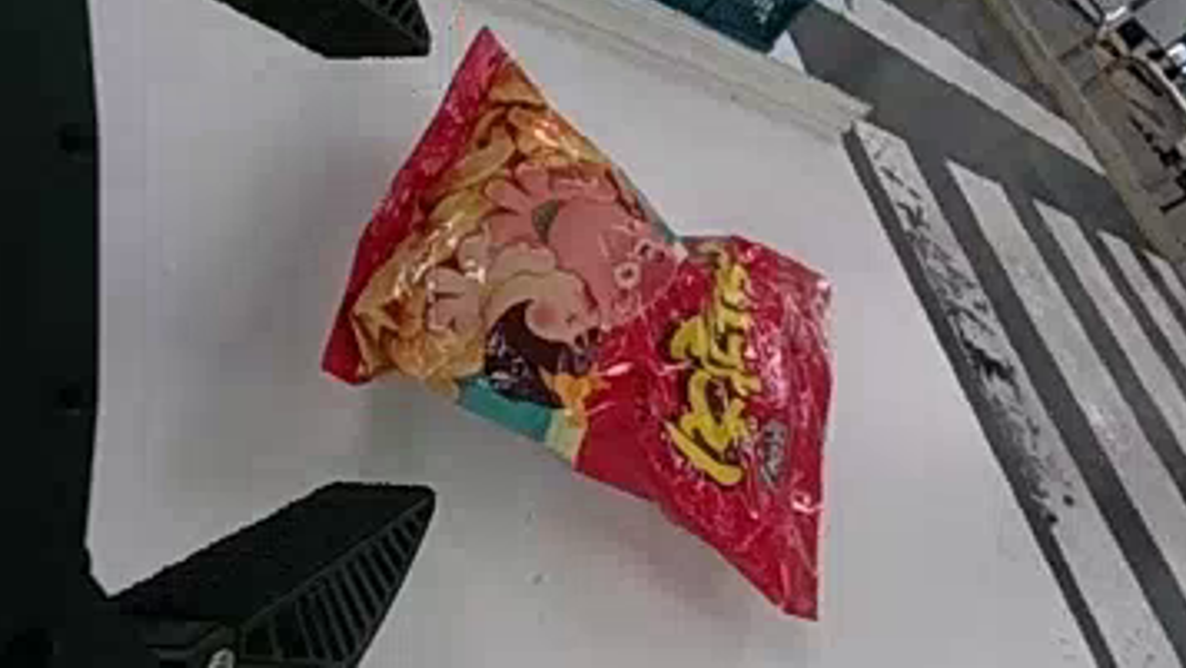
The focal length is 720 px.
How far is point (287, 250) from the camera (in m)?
0.276
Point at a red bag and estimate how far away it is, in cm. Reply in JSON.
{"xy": [619, 337], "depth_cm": 26.9}
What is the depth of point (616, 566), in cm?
29.0
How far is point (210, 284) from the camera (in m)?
0.251
